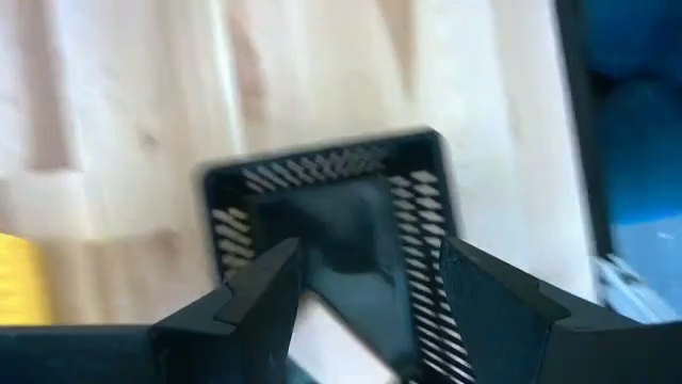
* **gripper-frame offset to the pale block at (331, 331):** Left: 1.6 cm; down: 7.0 cm; forward: 4.5 cm
